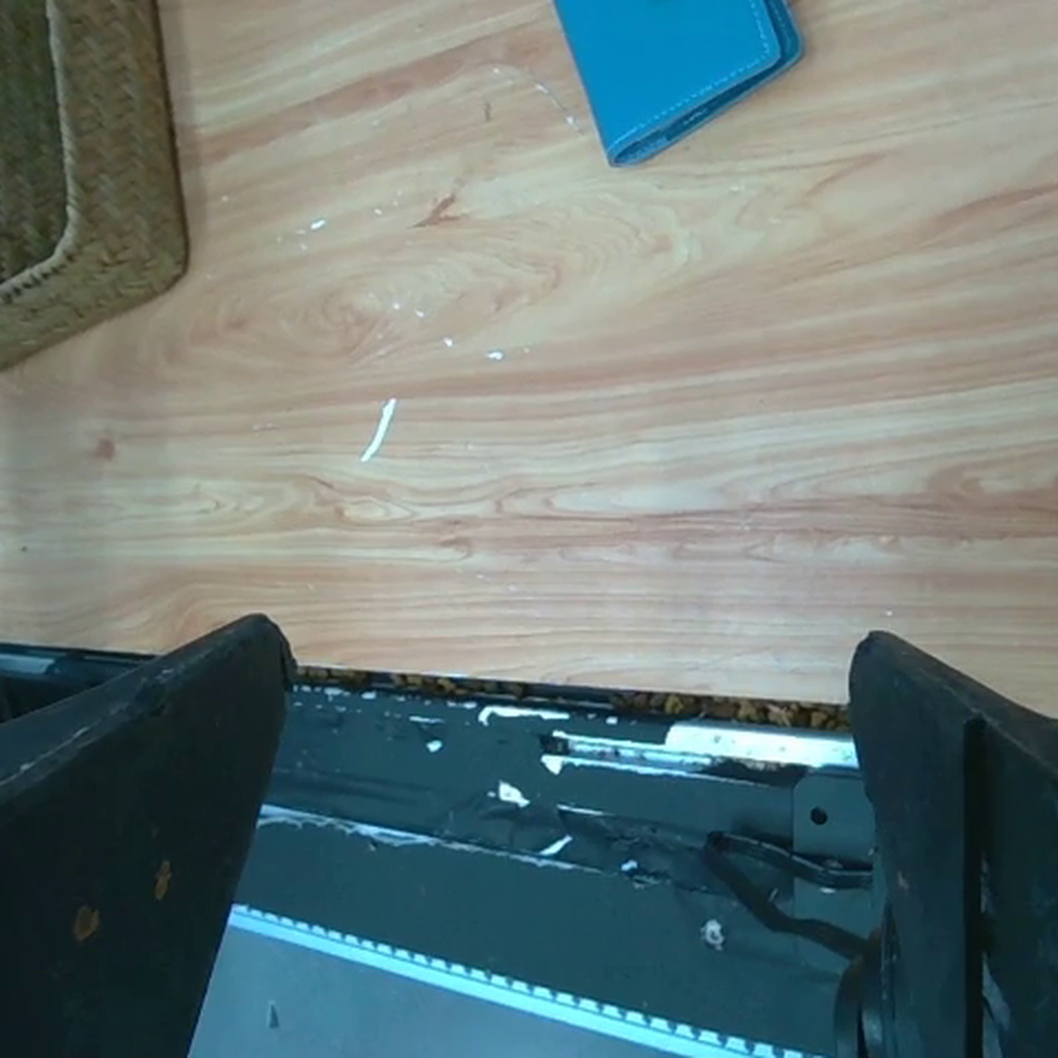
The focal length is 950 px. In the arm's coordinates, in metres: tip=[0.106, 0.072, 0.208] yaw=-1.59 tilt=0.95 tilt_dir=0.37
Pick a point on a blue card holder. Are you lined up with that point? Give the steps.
Blue card holder: pixel (671, 56)
Where the gripper would land if lowered vertically: (865, 562)
Gap right in the picture: about -0.061 m
Gap up in the picture: about 0.180 m
Picture right, in the arm's axes = (cos(yaw), sin(yaw)) = (cos(-1.59), sin(-1.59)) = (-0.019, -1.000)
Picture up, in the arm's axes = (-sin(yaw), cos(yaw)) = (1.000, -0.019)
Move = gap right * picture right + gap up * picture up = -0.061 * (-0.019, -1.000) + 0.180 * (1.000, -0.019) = (0.181, 0.058) m
Target = tip + move = (0.106, 0.072) + (0.181, 0.058) = (0.287, 0.130) m
Distance to move = sqrt(0.181^2 + 0.058^2) = 0.190 m
Lined up (within 0.02 m)? 0.190 >= 0.02, so no
